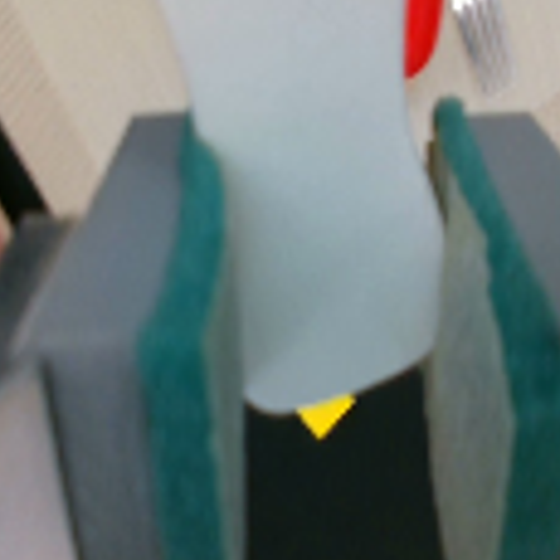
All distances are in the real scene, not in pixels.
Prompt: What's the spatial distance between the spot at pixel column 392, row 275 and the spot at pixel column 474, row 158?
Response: 1.4 centimeters.

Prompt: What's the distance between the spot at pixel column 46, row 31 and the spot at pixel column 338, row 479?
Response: 31.3 centimeters.

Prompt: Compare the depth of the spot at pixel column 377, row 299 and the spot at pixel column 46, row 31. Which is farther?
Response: The spot at pixel column 46, row 31.

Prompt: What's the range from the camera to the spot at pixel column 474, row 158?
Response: 7.0 centimeters.

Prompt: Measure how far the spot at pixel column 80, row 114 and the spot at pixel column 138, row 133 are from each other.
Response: 33.0 centimeters.

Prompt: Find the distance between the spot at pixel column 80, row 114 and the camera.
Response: 38.2 centimeters.

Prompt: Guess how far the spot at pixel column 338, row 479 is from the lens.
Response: 46.5 centimeters.

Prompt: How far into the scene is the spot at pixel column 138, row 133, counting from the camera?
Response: 7.7 centimeters.

